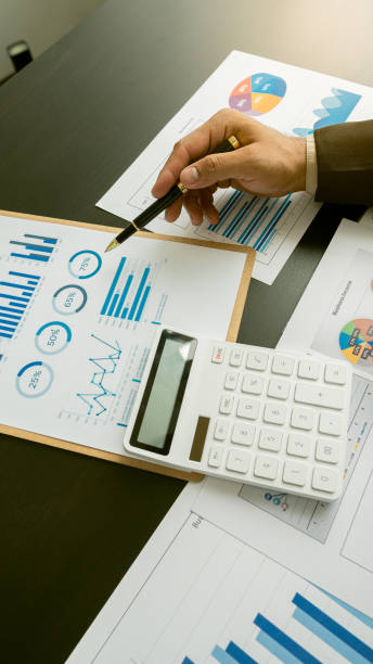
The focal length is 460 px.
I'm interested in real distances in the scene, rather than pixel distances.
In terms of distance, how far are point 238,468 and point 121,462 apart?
0.42 feet

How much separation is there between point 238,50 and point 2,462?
0.78m

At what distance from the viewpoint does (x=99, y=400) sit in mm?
539

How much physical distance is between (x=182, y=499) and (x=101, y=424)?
0.41 feet

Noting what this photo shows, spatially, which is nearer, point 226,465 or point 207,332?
point 226,465

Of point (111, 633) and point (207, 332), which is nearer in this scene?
point (111, 633)

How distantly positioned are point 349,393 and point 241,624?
25 centimetres

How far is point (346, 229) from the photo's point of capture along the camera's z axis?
618mm

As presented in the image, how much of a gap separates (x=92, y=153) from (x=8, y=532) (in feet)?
1.86

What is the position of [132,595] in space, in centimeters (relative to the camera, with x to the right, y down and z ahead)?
(-5, 26, 45)

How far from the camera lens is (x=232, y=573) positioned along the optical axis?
0.45 m

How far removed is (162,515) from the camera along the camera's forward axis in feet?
1.57

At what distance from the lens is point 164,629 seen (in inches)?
17.0

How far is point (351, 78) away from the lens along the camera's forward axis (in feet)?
2.47

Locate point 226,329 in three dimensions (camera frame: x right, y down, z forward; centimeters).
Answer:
(5, 0, 56)

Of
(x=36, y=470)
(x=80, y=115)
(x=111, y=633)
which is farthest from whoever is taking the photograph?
(x=80, y=115)

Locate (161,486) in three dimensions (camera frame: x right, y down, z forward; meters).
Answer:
(-0.03, 0.17, 0.49)

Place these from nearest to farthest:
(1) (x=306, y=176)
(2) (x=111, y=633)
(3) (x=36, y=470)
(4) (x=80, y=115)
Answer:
(2) (x=111, y=633) < (3) (x=36, y=470) < (1) (x=306, y=176) < (4) (x=80, y=115)

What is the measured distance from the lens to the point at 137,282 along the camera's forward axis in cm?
61

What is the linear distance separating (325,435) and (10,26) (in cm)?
186

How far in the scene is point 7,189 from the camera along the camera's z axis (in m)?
0.72

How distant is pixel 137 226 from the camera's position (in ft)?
2.02

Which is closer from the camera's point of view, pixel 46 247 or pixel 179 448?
pixel 179 448
